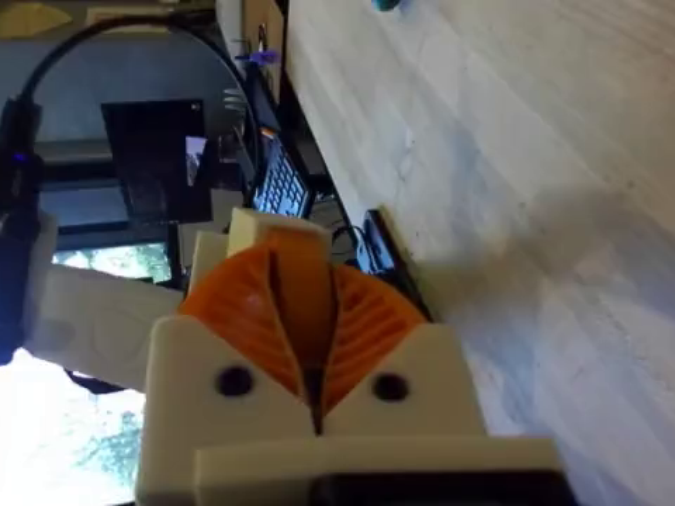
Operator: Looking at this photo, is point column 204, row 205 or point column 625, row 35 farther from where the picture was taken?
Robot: point column 204, row 205
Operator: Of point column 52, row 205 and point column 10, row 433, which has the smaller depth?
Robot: point column 10, row 433
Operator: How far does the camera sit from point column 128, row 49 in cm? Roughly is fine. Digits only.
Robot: 283
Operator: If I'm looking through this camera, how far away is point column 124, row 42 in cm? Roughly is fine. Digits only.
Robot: 280
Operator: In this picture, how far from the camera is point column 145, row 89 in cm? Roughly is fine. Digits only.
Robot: 297
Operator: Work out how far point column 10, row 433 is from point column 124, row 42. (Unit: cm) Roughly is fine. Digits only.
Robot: 218
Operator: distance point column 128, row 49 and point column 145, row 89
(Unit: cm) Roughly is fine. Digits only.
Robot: 23
